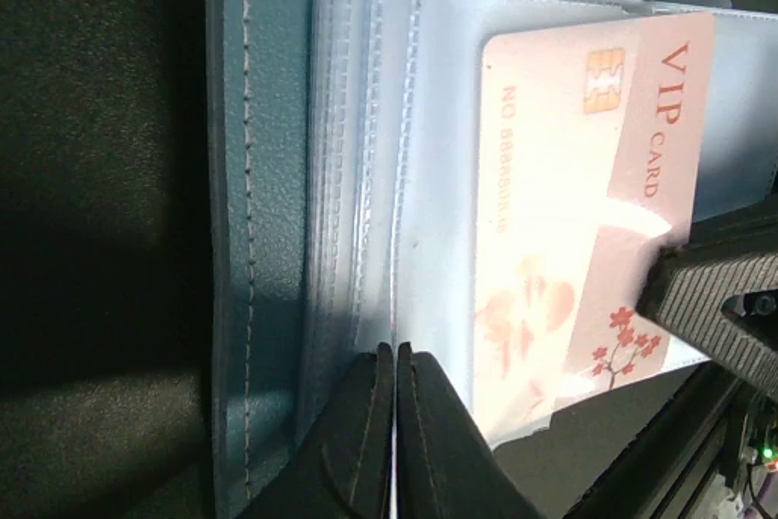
1. Hey, is the pink card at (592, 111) within 8 centimeters of your fingertips right now?
Yes.
